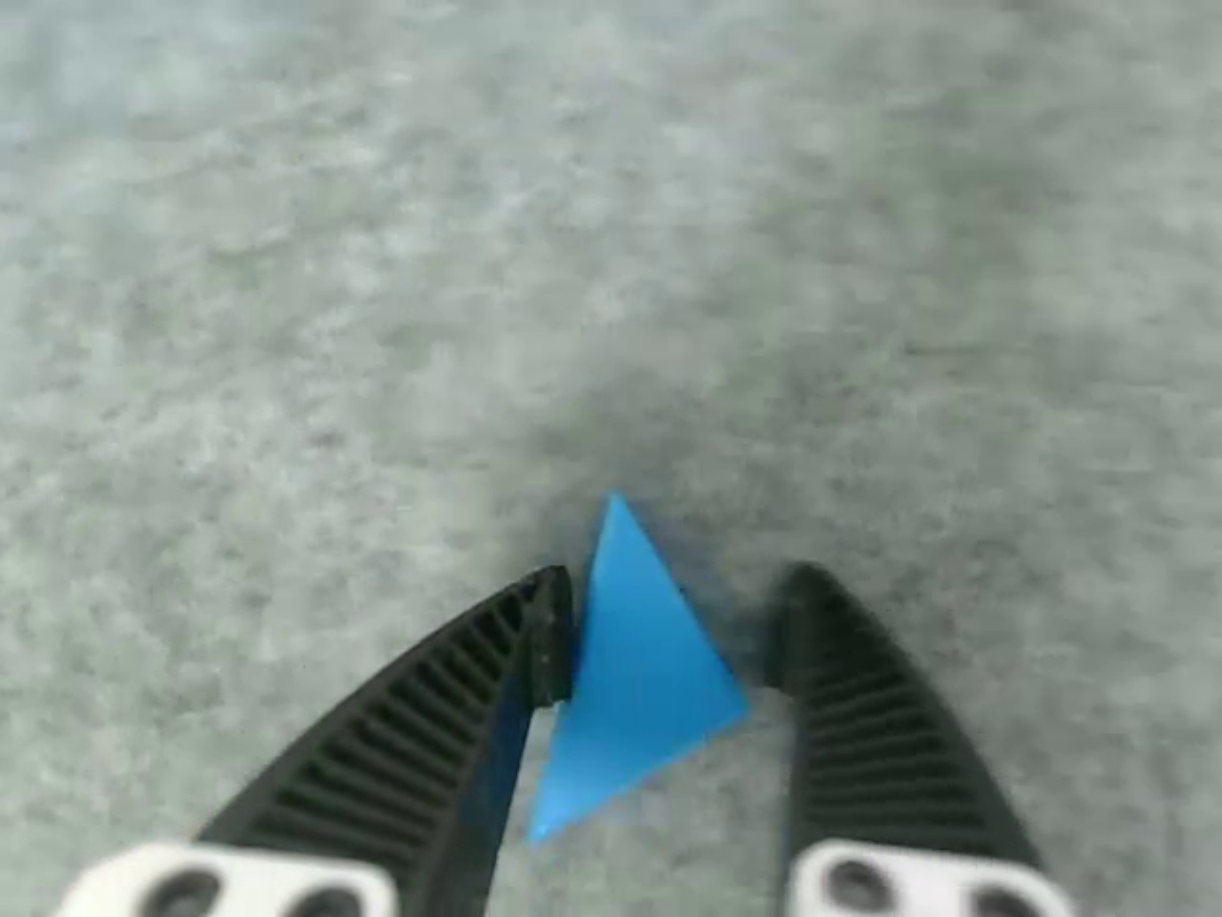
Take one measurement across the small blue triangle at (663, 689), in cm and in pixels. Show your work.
Physical size ~ 2.3 cm
Endpoints: (577, 668), (745, 710)
Size in pixels = sqrt((745 - 577)**2 + (710 - 668)**2) = 173 px
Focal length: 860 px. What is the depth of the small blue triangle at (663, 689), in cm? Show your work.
Depth = focal length * physical size / size in pixels = 860 * 2.3 / 173 = 11.4 cm
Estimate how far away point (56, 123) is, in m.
0.126
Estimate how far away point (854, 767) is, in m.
0.089
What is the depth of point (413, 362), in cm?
12.4
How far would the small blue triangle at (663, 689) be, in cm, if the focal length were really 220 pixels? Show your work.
Depth = focal length * physical size / size in pixels = 220 * 2.3 / 173 = 2.9 cm
